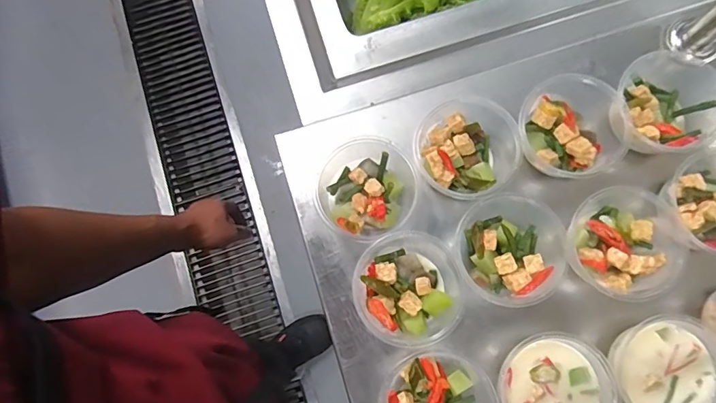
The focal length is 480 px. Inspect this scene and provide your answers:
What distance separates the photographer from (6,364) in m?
0.226

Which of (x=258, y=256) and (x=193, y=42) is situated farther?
(x=193, y=42)

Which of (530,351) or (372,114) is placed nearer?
(530,351)

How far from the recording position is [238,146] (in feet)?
4.877

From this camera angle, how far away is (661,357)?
437mm

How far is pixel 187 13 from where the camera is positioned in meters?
1.622

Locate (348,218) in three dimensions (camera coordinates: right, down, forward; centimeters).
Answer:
(-1.0, 1.8, 48.9)

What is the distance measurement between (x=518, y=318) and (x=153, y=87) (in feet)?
4.727

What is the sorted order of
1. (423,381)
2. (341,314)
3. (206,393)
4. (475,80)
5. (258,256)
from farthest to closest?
(258,256) → (475,80) → (341,314) → (423,381) → (206,393)

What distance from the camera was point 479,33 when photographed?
58.0 cm

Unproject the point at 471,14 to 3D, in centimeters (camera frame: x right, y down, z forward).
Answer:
(13.8, -22.8, 58.5)

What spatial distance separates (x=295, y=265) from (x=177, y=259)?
357 millimetres

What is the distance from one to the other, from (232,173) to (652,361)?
1248mm

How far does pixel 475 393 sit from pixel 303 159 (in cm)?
29.6

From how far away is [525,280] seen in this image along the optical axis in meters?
0.457

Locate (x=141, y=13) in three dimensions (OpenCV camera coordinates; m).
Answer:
(-0.730, -0.636, 1.622)

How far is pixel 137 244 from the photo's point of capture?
1.780 ft

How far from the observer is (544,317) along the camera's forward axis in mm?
502

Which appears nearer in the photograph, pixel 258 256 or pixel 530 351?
pixel 530 351

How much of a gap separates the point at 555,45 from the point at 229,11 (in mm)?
1284

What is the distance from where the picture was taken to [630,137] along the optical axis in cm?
46.0

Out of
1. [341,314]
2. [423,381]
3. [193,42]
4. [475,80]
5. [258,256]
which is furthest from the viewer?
[193,42]

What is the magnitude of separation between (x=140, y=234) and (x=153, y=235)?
1.6cm
